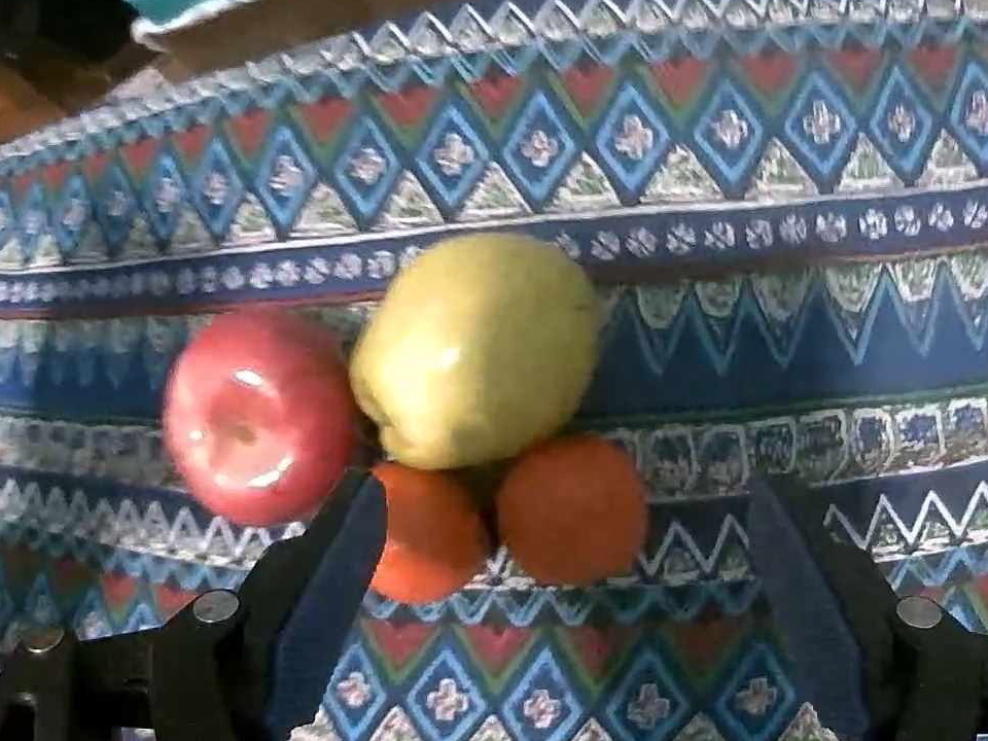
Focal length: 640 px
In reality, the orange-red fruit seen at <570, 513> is 4.4 cm wide.
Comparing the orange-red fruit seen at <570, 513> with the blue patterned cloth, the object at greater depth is the blue patterned cloth.
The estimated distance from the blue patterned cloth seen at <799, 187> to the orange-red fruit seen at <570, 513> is 14.2 cm.
